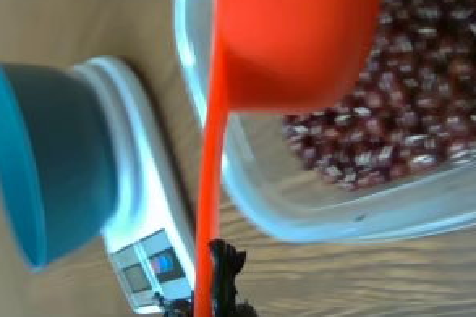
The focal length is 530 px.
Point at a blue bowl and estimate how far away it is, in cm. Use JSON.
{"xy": [47, 138], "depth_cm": 35.1}
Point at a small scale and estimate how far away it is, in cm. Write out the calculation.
Location: (149, 228)
Endpoints: (104, 57), (163, 296)
Span in pixels = √((163 - 104)² + (296 - 57)²) = 246 px
Actual span ≈ 19.8 cm
Depth = focal length × actual span / span in pixels = 530 × 19.8 / 246 = 42.7 cm
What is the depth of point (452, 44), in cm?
14.4
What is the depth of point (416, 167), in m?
0.155
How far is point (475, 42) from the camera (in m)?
0.138
